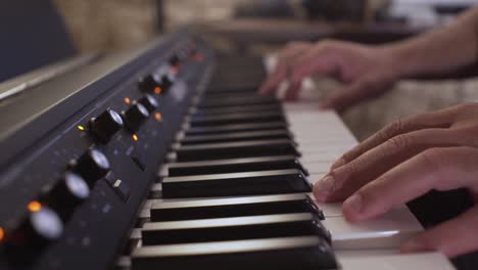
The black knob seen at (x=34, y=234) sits 23.9 cm from the camera.
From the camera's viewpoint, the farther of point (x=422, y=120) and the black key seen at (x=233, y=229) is point (x=422, y=120).
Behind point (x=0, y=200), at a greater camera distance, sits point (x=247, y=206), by 6.7 cm.
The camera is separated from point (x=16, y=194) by 25.0 cm.
